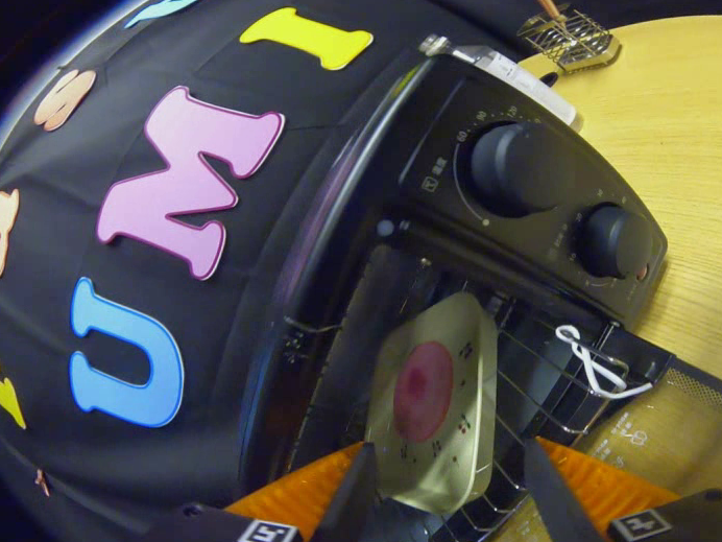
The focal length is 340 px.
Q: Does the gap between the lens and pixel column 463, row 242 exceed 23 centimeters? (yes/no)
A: No.
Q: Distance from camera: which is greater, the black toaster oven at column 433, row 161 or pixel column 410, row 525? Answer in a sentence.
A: Of the black toaster oven at column 433, row 161 and pixel column 410, row 525, the one farther from the camera is pixel column 410, row 525.
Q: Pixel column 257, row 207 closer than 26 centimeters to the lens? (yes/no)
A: No.
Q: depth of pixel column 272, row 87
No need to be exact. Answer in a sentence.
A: From where the picture was taken, pixel column 272, row 87 is about 60 centimeters away.
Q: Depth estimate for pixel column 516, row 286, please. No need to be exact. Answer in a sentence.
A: The photo places pixel column 516, row 286 at a depth of 13 centimeters.
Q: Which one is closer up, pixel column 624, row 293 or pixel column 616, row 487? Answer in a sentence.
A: Of pixel column 624, row 293 and pixel column 616, row 487, nearest the camera position is pixel column 616, row 487.
